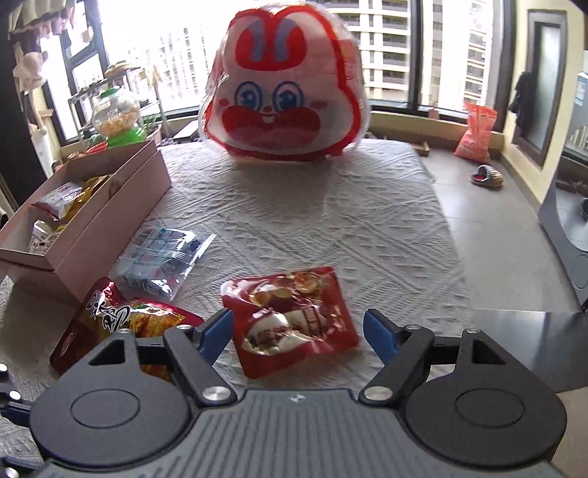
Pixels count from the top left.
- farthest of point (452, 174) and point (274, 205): Point (452, 174).
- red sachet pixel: (290, 320)
